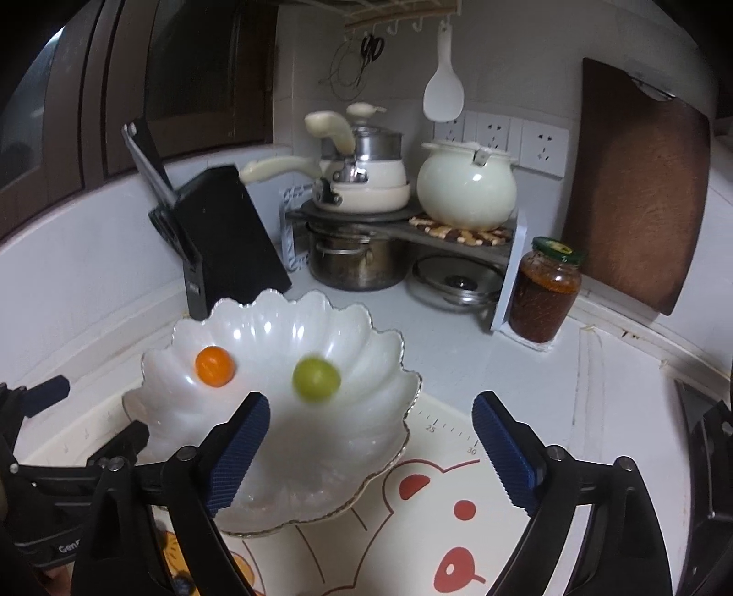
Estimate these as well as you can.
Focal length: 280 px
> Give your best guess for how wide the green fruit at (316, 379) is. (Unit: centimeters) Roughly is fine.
5 cm.
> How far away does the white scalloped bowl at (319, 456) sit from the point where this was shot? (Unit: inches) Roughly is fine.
9 in.
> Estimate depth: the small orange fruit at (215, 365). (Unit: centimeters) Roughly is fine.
28 cm.
